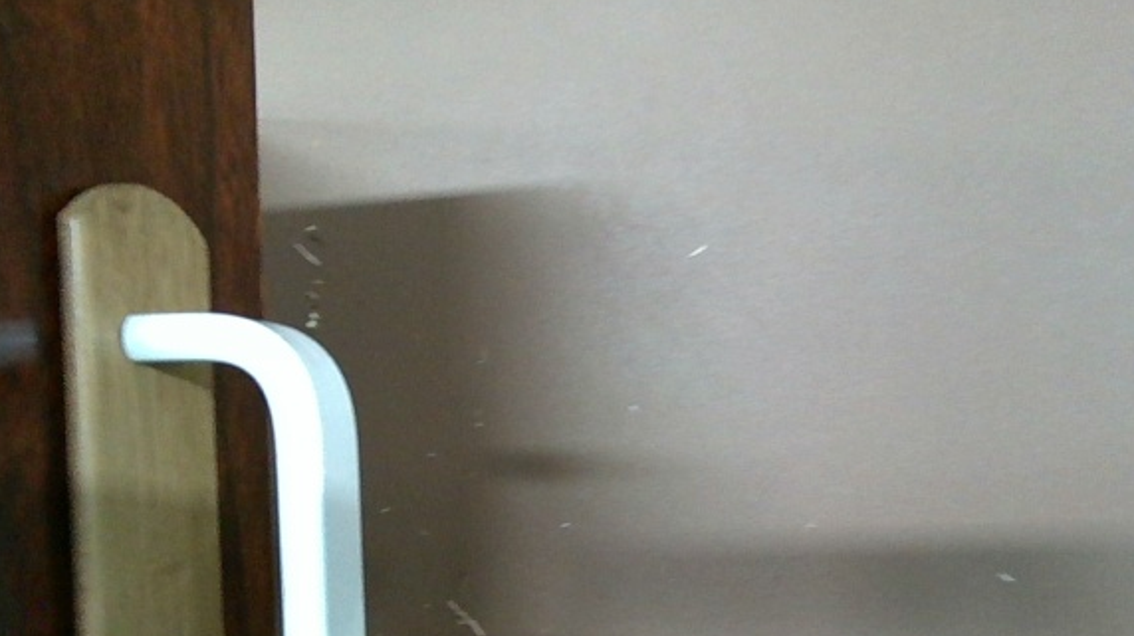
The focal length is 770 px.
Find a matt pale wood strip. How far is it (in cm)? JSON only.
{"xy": [133, 252], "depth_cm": 12.5}
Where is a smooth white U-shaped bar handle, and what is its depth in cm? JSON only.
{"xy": [300, 381], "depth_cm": 11.1}
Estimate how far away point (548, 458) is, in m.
0.265
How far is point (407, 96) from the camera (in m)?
0.267
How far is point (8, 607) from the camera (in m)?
0.109
